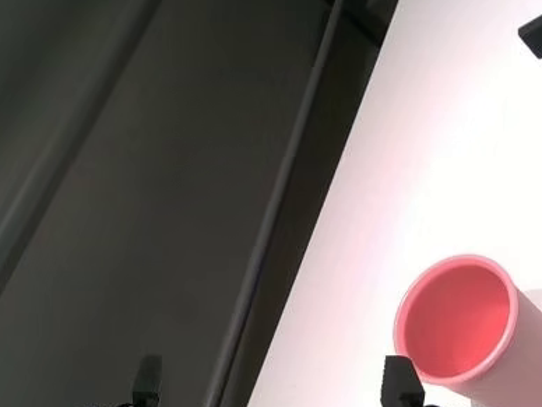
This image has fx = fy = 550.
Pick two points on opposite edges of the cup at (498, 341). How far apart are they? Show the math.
Real size ≈ 5.5 cm
Endpoints: (449, 388), (536, 306)
Size in pixels = √((536 − 449)² + (388 − 306)²) = 120 px
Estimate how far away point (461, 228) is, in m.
0.396
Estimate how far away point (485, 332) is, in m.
0.293
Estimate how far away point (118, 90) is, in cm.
98.4
